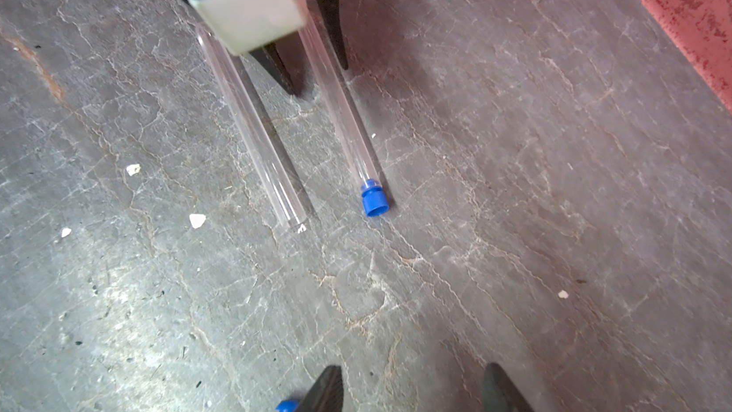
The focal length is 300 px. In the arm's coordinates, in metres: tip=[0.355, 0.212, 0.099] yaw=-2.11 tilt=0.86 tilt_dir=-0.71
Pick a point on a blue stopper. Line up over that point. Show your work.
Blue stopper: at (374, 197)
Going straight down, the gripper lands at: (381, 369)
Gap right in the picture ≈ -0.010 m
Gap up in the picture ≈ 0.093 m
Picture right, in the arm's axes = (cos(yaw), sin(yaw)) = (cos(-2.11), sin(-2.11)) = (-0.513, -0.858)
Picture up, in the arm's axes = (-sin(yaw), cos(yaw)) = (0.858, -0.513)
Move = gap right × picture right + gap up × picture up = -0.010 × (-0.513, -0.858) + 0.093 × (0.858, -0.513) = (0.085, -0.039) m
New position = tip + move = (0.355, 0.212) + (0.085, -0.039) = (0.440, 0.173) m
Distance to move = √(0.085² + (-0.039)²) = 0.094 m
Lined up before moving (within 0.02 m)? 0.094 ≥ 0.02, so no
